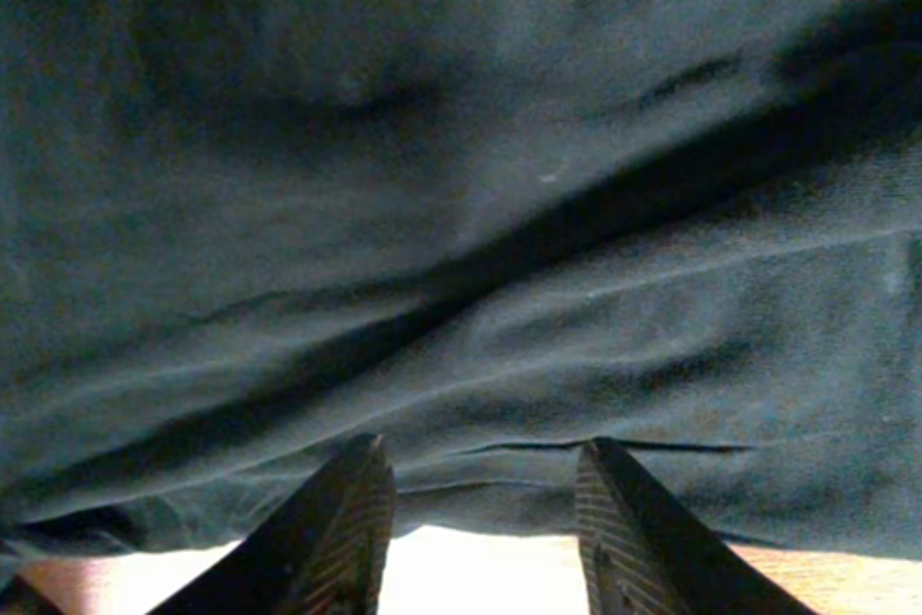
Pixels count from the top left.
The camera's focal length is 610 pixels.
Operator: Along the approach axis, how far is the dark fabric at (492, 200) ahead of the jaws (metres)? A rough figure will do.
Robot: The dark fabric at (492, 200): 0.07 m.
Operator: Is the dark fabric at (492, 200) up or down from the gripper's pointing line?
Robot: Go up.
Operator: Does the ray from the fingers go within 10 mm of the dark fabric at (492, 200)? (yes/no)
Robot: No
